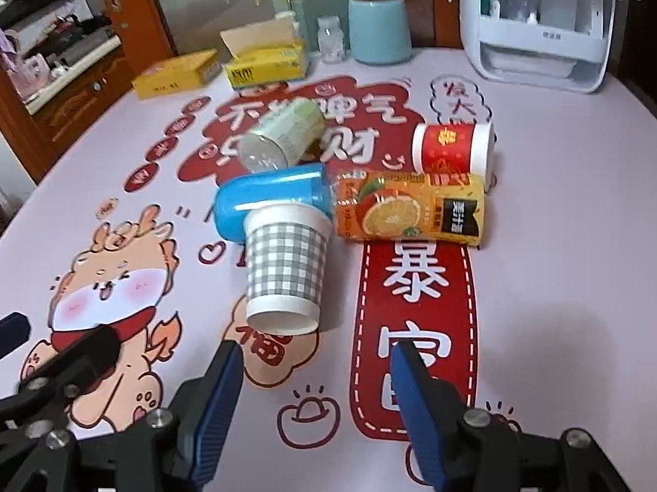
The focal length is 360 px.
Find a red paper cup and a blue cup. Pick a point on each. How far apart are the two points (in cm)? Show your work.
Red paper cup: at (454, 148), depth ≈ 31.3 cm
Blue cup: at (248, 193), depth ≈ 30.8 cm
Difference across the image ≈ 19.6 cm
Depth difference = 31.3 - 30.8 = 0.5 cm
Straight-line distance = sqrt(difference across the image^2 + depth difference^2) = sqrt(19.6^2 + 0.5^2) = 19.6 cm
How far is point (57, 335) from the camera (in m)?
0.312
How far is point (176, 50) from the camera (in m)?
0.718
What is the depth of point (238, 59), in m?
0.566
